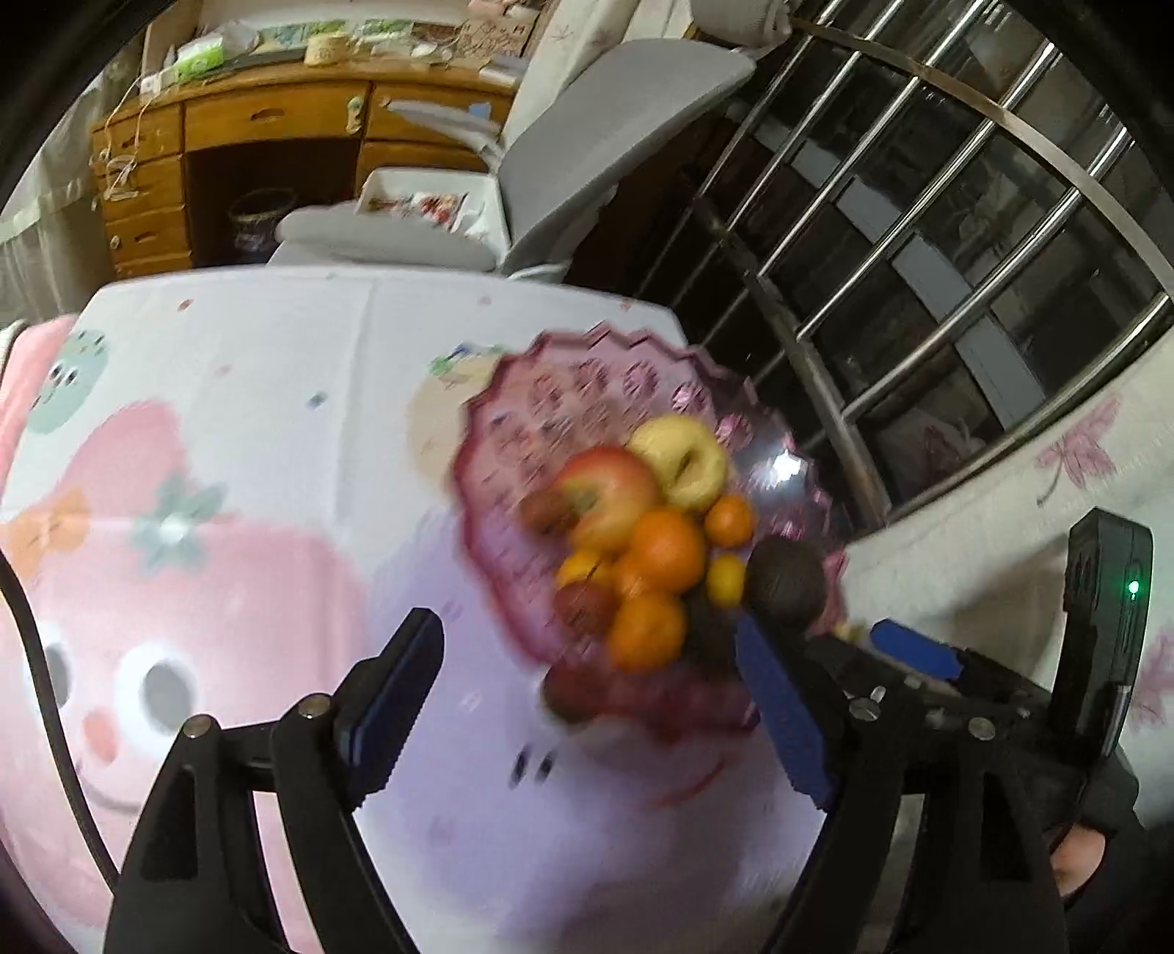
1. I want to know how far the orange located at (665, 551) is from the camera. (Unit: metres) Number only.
0.236
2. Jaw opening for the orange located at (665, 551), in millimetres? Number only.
44
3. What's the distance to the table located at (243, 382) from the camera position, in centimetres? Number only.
25.5
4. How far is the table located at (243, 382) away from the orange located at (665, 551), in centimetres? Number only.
31.5
